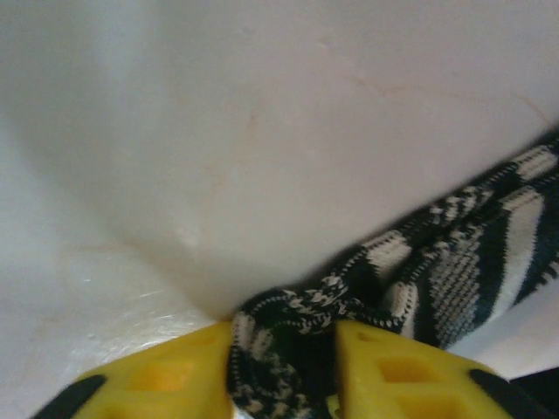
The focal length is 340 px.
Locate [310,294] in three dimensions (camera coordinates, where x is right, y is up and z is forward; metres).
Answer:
(0.007, -0.021, 0.084)

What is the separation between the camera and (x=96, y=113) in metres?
0.048

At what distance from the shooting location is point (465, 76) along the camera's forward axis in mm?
69

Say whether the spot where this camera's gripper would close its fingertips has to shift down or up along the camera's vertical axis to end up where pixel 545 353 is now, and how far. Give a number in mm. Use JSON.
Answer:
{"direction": "down", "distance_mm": 76}

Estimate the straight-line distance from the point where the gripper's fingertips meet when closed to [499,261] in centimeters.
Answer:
6.9

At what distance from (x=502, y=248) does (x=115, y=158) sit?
0.105 m

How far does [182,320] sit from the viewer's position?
0.081m

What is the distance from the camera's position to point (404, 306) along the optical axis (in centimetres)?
9.1

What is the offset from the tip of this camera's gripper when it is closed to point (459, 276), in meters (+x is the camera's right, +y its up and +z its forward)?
(0.051, 0.015, 0.006)

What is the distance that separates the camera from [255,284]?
3.25 inches

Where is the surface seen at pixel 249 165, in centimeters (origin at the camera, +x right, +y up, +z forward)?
(-0.5, 0.8, 6.2)

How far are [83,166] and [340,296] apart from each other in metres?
0.063

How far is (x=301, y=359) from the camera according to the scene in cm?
8.4

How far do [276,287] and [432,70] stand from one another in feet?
0.194

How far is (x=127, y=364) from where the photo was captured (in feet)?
0.223

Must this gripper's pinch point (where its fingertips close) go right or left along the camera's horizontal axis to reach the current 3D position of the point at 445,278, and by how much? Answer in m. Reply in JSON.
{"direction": "right", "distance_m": 0.045}

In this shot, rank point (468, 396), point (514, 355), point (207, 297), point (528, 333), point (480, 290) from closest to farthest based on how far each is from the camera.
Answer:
point (468, 396)
point (207, 297)
point (480, 290)
point (528, 333)
point (514, 355)

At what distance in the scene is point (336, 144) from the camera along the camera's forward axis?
0.067m

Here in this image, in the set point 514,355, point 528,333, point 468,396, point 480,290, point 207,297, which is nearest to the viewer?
point 468,396

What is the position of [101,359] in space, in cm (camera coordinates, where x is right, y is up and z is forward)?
(-4.1, -3.5, 7.8)

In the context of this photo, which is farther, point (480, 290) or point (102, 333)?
point (480, 290)

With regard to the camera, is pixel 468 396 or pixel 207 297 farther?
pixel 207 297

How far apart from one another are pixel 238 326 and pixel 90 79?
59mm

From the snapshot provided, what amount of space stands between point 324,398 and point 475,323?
2.58 inches

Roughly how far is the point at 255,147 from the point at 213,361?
0.043 metres

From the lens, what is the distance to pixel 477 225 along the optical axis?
92 millimetres

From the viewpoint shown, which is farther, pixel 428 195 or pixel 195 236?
pixel 428 195
